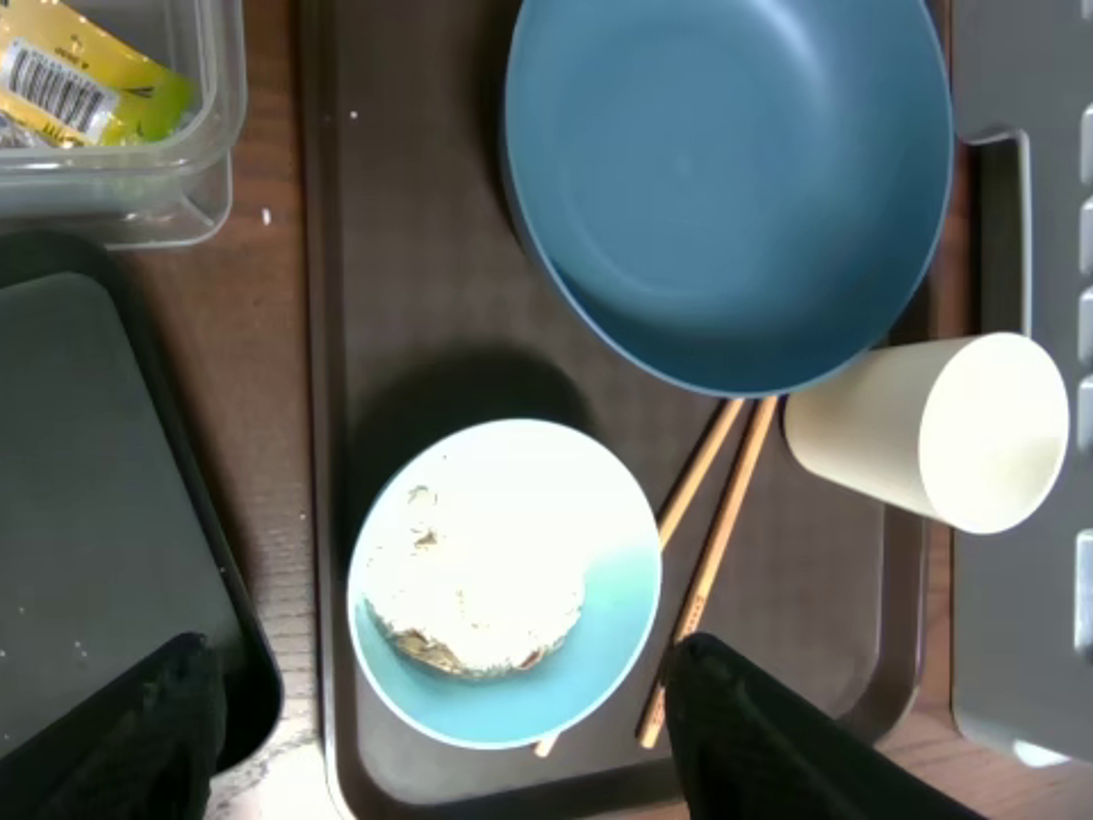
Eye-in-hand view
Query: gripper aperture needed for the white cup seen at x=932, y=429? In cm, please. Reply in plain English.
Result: The real width of the white cup seen at x=932, y=429 is roughly 6.7 centimeters.
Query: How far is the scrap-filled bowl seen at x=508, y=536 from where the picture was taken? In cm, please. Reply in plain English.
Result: The distance between the lens and the scrap-filled bowl seen at x=508, y=536 is 29.8 centimeters.
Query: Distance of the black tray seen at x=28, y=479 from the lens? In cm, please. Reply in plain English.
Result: The camera sees the black tray seen at x=28, y=479 at a depth of 25.7 centimeters.
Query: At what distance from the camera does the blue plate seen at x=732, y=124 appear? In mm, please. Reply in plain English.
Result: Seen from the camera, the blue plate seen at x=732, y=124 lies at a depth of 329 millimeters.
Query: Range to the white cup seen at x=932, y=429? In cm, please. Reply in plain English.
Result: From the lens, the white cup seen at x=932, y=429 is about 26.6 centimeters away.
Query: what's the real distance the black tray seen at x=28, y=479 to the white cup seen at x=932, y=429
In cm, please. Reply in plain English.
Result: Measured in 3D, the distance from the black tray seen at x=28, y=479 to the white cup seen at x=932, y=429 is 32.3 centimeters.
